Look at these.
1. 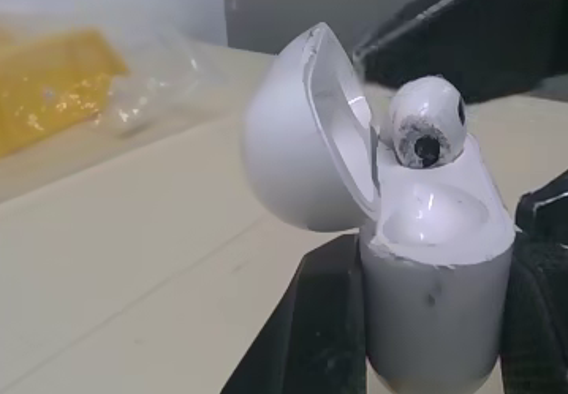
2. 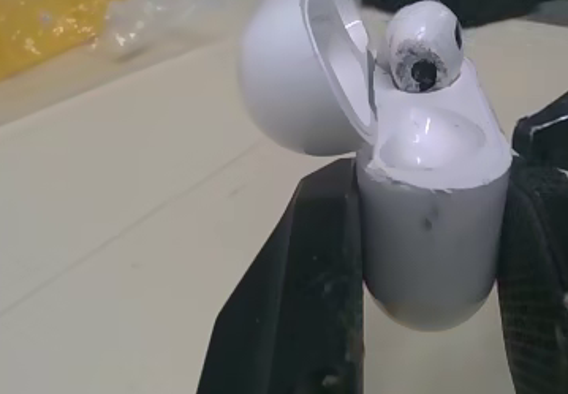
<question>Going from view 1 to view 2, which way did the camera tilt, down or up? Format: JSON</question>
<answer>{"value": "down"}</answer>
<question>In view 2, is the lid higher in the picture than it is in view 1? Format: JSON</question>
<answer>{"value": "yes"}</answer>
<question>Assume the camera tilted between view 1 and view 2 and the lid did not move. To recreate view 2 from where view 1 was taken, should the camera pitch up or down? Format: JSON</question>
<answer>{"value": "down"}</answer>
